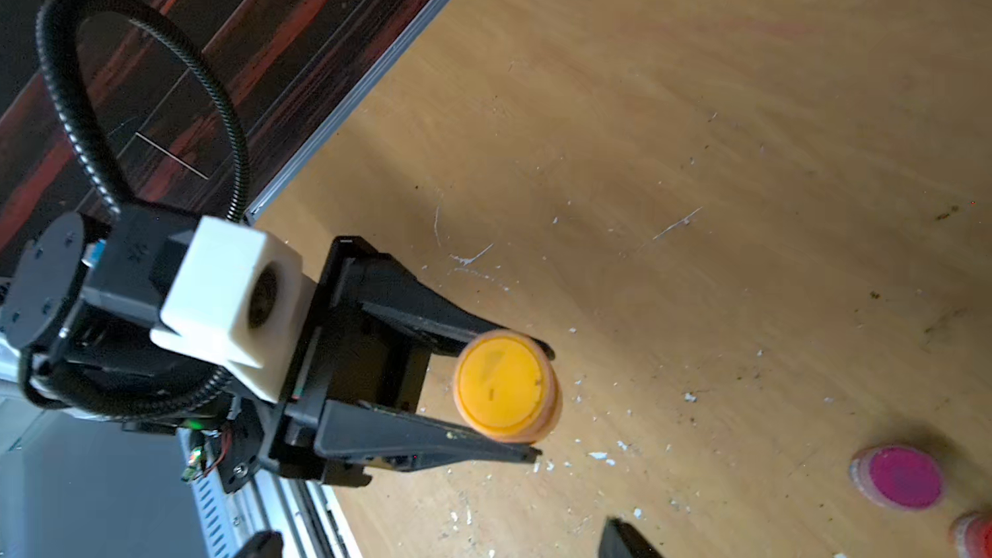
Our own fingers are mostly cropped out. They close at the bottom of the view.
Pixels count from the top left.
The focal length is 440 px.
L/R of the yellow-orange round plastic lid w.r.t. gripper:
Right.
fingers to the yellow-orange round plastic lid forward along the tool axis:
5.7 cm.
